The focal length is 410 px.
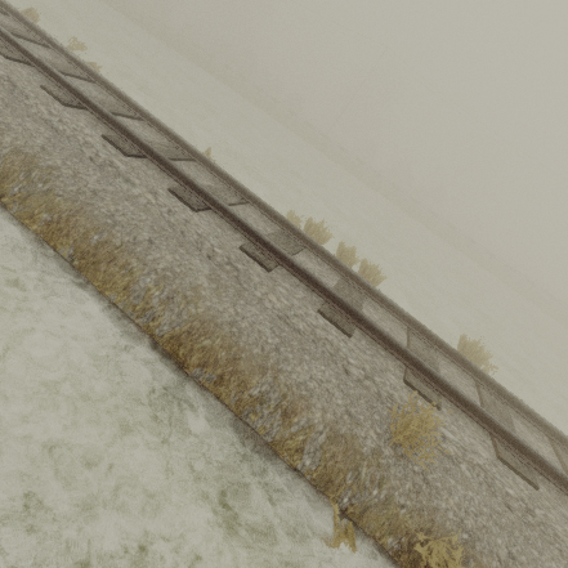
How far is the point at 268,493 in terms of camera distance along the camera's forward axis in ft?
13.9

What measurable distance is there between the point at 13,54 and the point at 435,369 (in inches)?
341

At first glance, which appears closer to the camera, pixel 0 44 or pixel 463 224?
pixel 0 44

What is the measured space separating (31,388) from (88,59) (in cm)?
1567

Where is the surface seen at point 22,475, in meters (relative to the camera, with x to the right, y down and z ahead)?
(-2.05, 1.48, 3.35)

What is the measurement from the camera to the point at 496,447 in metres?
5.66

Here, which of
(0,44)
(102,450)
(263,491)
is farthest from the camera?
(0,44)

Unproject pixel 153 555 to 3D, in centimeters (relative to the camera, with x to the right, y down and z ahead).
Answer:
(-105, 214, 353)

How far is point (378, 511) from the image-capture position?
4.28 meters

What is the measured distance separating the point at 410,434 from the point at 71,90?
719cm

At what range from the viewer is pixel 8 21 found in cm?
808

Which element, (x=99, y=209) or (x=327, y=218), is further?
(x=327, y=218)

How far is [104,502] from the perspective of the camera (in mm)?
3590

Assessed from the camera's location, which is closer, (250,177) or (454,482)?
(454,482)

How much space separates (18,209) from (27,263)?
2.37 feet

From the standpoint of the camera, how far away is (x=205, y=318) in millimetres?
4577

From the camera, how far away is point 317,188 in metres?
21.5

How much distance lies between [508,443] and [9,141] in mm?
7582

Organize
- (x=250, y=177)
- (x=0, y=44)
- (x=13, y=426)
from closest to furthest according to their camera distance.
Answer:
(x=13, y=426) < (x=0, y=44) < (x=250, y=177)

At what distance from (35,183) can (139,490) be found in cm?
360

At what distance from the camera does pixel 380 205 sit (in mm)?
30876

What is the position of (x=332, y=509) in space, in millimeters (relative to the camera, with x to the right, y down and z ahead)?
(464, 2140, 4294)

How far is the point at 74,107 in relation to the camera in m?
6.33
